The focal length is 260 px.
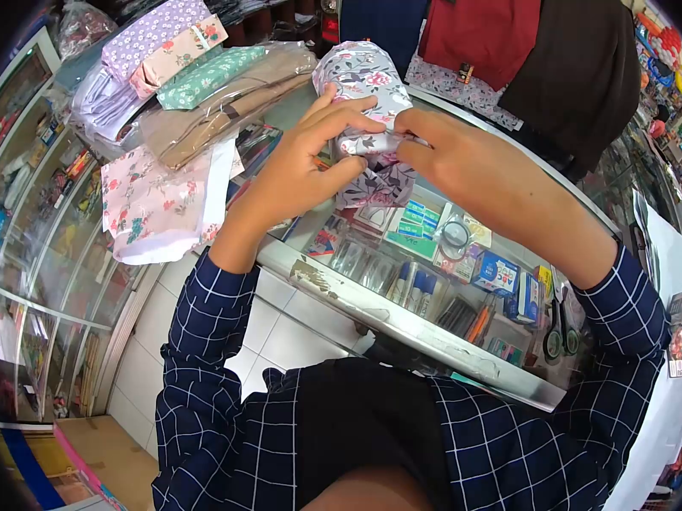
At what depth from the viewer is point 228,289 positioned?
0.771 ft

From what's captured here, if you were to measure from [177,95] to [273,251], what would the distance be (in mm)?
264

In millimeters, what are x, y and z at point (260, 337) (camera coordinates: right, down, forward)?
(-411, 411, 1238)

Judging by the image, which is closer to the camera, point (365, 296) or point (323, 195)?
point (323, 195)

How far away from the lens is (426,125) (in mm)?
150

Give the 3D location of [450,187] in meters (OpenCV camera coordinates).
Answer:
(0.064, -0.041, 0.142)

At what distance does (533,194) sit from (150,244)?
0.38m

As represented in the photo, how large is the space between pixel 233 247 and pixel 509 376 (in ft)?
1.00

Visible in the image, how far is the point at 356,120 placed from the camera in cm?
18.9

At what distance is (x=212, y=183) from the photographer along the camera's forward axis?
0.29 m

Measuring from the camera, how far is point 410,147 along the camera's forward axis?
163mm

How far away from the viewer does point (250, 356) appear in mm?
1193

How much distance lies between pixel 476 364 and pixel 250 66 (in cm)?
51.1

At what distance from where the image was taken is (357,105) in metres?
0.21

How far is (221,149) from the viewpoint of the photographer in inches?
12.06

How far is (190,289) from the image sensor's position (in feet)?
0.75

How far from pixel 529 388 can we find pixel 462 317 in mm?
234

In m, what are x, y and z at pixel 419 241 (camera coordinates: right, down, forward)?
(0.150, -0.028, 0.485)

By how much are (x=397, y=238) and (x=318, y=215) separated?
0.24 metres
